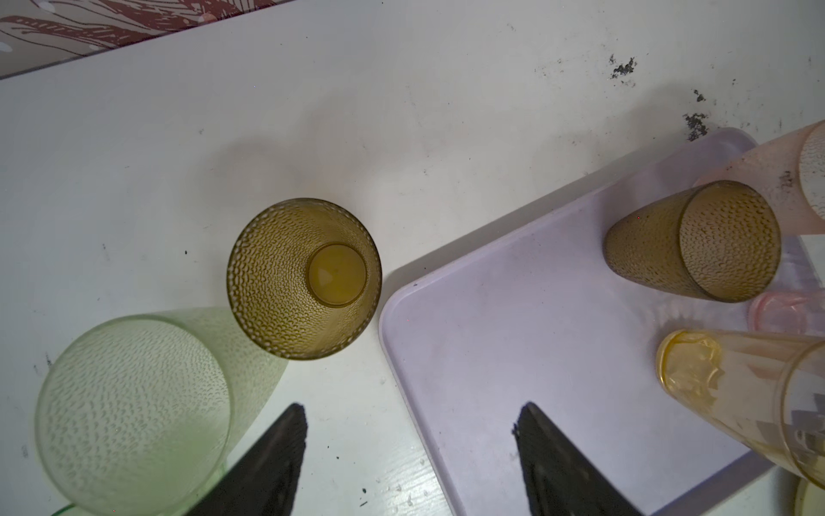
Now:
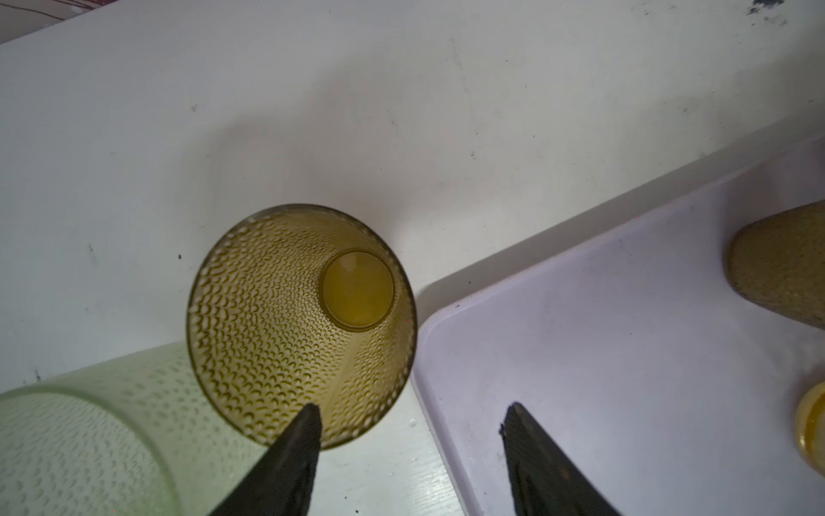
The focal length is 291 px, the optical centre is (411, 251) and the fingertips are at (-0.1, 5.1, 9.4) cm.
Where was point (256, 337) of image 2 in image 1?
[265, 299]
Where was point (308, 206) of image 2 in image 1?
[312, 199]
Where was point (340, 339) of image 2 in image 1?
[323, 312]
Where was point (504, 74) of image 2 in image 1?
[447, 113]
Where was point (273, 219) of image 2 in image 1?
[285, 208]
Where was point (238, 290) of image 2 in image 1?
[254, 262]
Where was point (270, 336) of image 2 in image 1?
[274, 301]
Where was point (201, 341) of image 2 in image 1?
[235, 291]
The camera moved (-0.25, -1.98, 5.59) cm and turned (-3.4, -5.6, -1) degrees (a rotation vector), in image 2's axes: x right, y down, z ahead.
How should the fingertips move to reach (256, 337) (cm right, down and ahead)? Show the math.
In image 1: (265, 299)
Lens distortion: small
Corrected for the turn = (265, 299) rotated by (3.4, 5.6, 1) degrees = (299, 278)
Disparity in y = 278 - 337 = -59 px
Pixels from centre = 278 - 251 = 27 px
Depth = (focal length * move down - pixels from centre * move ahead) / disparity = (291 * (-1.98) - 27 * 5.59) / (-59) = (-576.18 - 150.93) / (-59) = -727.11 / (-59) = 12.3 cm
Right of the camera ≈ -6.6 cm
Down from the camera ≈ 3.4 cm
From the fingertips = (right, down, depth) - fingertips = (-6.6, 3.4, 12.3) - (-0.1, 5.1, 9.4) = (-6.5, -1.7, 2.9) cm
If I closed now, would that point be between the fingertips? no
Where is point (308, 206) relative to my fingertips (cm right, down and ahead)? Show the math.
In image 1: (312, 199)
Lens distortion: small
Corrected for the turn = (312, 199) rotated by (3.4, 5.6, 1) degrees = (343, 181)
Disparity in x = 343 - 308 = 35 px
Pixels from centre = 343 - 411 = -68 px
Depth = (focal length * move right - pixels from centre * move ahead) / disparity = (291 * (-0.25) - (-68) * 5.59) / 35 = (-72.75 - (-380.12)) / 35 = 307.37 / 35 = 8.8 cm
Right of the camera = (x - centre x) * depth / focal length = (308 - 411) * 8.8 / 291 = -3.1 cm
Down from the camera = (y - centre y) * depth / focal length = (206 - 251) * 8.8 / 291 = -1.4 cm
From the fingertips = (right, down, depth) - fingertips = (-3.1, -1.4, 8.8) - (-0.1, 5.1, 9.4) = (-3.0, -6.5, -0.6) cm
If I closed now, would that point be between the fingertips? no
